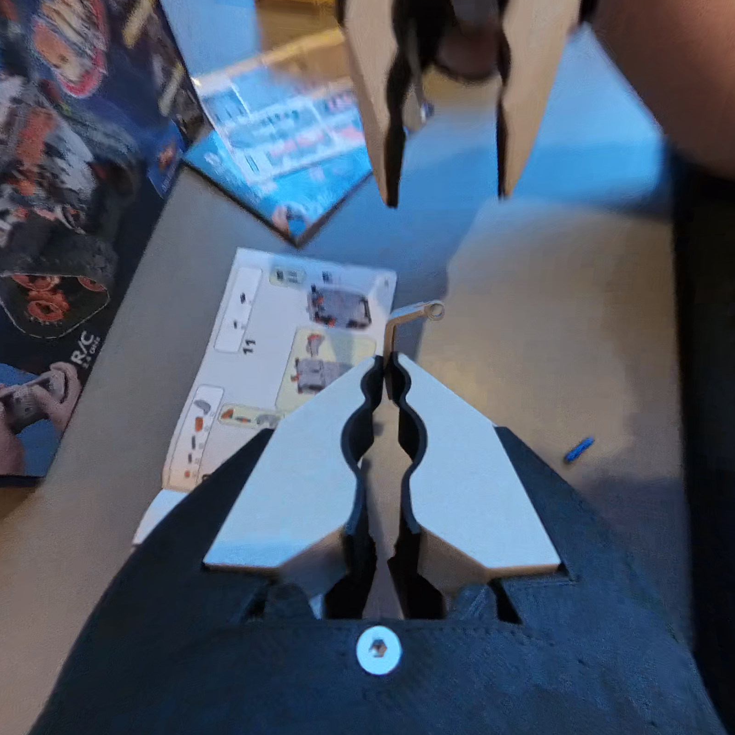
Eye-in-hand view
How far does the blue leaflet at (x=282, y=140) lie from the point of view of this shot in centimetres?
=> Maybe 33.5 cm.
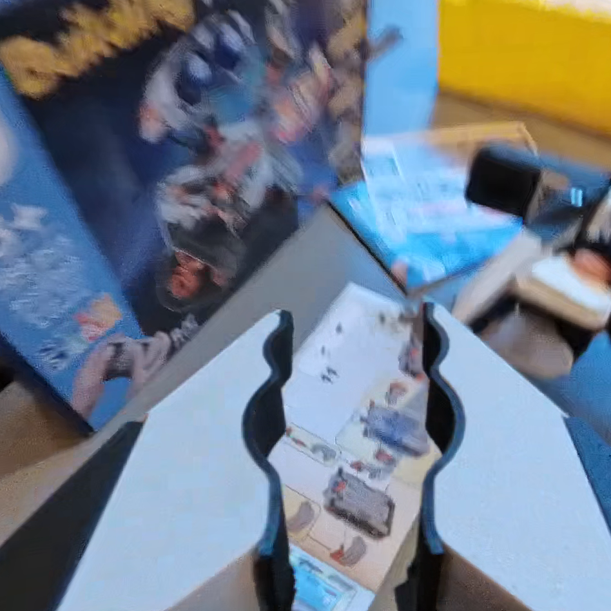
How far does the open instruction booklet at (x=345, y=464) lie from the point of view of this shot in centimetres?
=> Maybe 30.2 cm.
